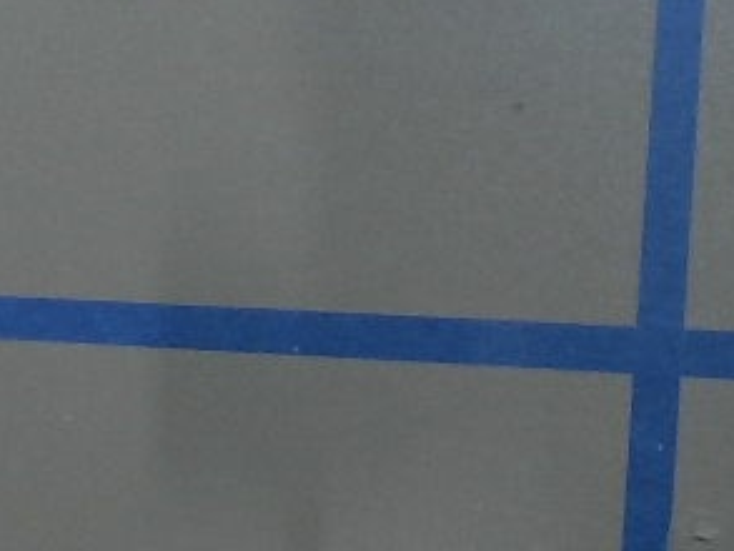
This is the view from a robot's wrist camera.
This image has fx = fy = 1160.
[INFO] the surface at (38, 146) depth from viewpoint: 11.2 in.
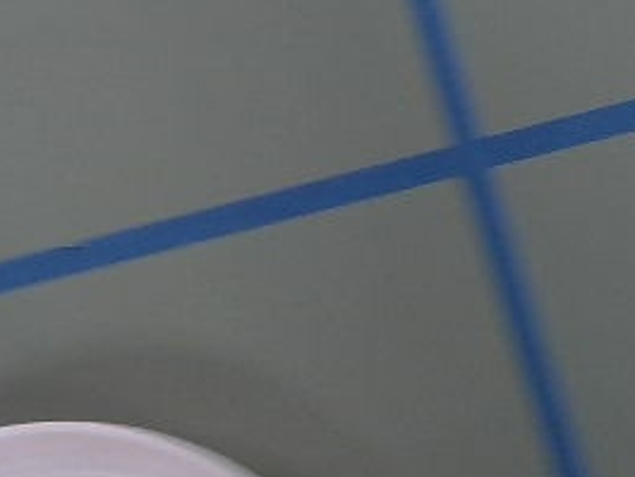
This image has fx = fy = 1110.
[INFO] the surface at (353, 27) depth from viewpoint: 14.5 in.
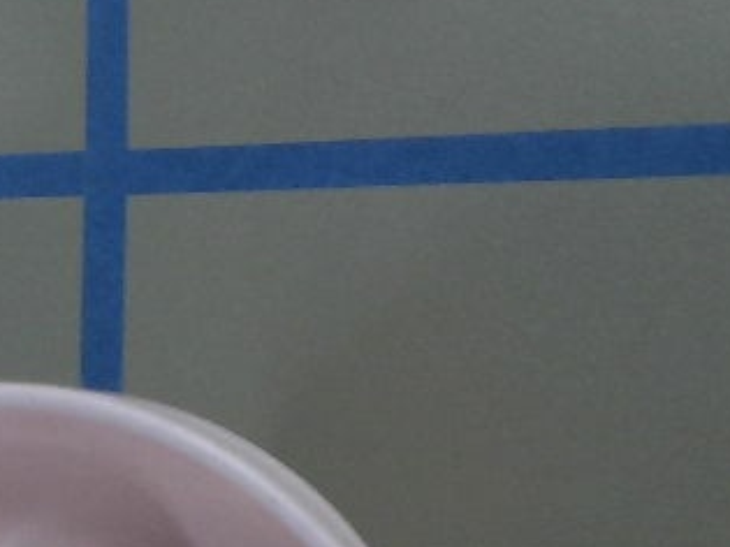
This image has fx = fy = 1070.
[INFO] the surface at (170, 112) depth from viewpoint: 9.0 in.
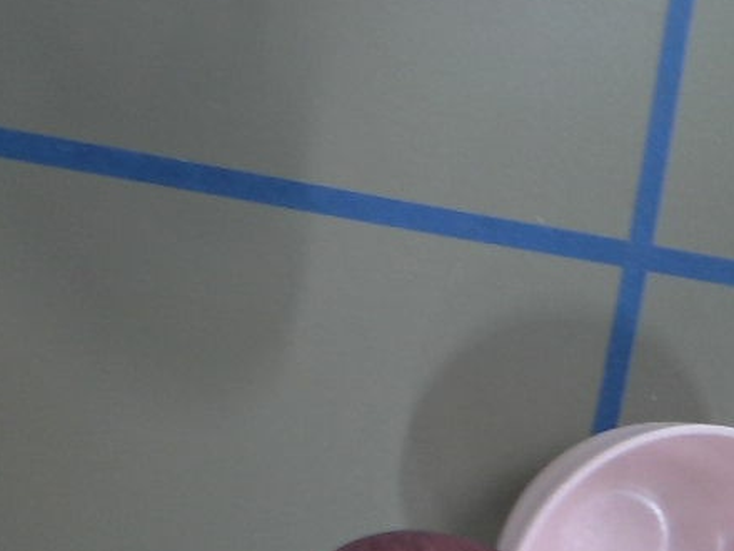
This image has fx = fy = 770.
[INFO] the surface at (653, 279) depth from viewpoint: 11.7 in.
